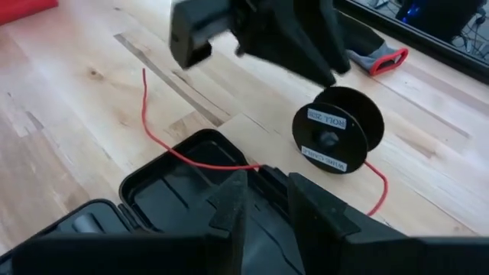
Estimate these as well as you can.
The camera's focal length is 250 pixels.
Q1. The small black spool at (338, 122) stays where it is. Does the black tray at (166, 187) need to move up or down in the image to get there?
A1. up

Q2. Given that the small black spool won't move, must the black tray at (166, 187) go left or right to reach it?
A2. right

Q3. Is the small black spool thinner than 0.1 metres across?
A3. Yes

